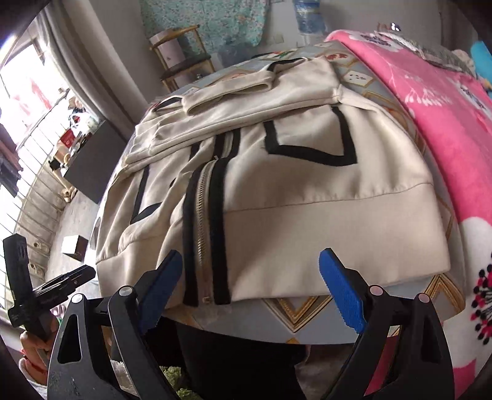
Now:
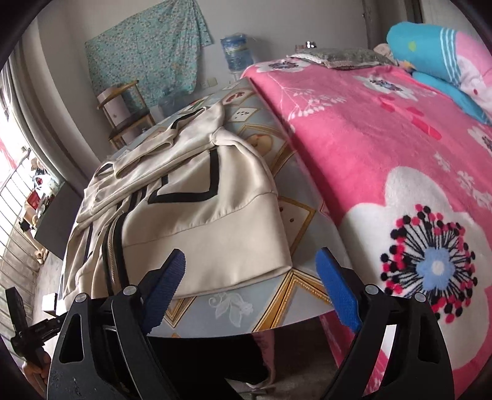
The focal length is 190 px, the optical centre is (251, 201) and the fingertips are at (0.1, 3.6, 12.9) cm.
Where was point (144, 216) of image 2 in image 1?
[263, 170]
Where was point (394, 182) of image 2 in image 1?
out of view
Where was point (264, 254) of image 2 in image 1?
[434, 254]
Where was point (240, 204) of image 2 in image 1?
[399, 186]
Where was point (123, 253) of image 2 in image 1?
[223, 221]
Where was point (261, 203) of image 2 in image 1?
[426, 193]
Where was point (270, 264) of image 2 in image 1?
[438, 266]
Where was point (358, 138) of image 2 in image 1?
[477, 153]
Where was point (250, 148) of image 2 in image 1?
[395, 121]
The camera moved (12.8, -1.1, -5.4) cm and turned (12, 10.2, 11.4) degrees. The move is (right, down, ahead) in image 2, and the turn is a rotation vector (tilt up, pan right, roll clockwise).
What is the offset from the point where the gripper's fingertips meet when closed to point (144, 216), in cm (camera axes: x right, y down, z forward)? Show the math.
Same point in image 1: (263, 170)
Lens distortion: too large to triangulate
Depth: about 23.8 cm
Right of the camera: about -15.1 cm
Down from the camera: about 2.1 cm
From the fingertips = (right, down, depth) - fingertips = (-15.1, 2.1, 23.8) - (0.1, 3.6, 12.9) = (-15.2, -1.5, 10.9) cm
Would closing now pinch that exact spot? no
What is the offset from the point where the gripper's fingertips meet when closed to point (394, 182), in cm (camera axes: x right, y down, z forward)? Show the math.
Same point in image 1: out of view, so can't triangulate
Depth: about 17.7 cm
Right of the camera: about 17.0 cm
Down from the camera: about -2.3 cm
From the fingertips = (right, down, depth) - fingertips = (17.0, -2.3, 17.7) - (0.1, 3.6, 12.9) = (16.9, -5.9, 4.8) cm
Would closing now pinch that exact spot? no
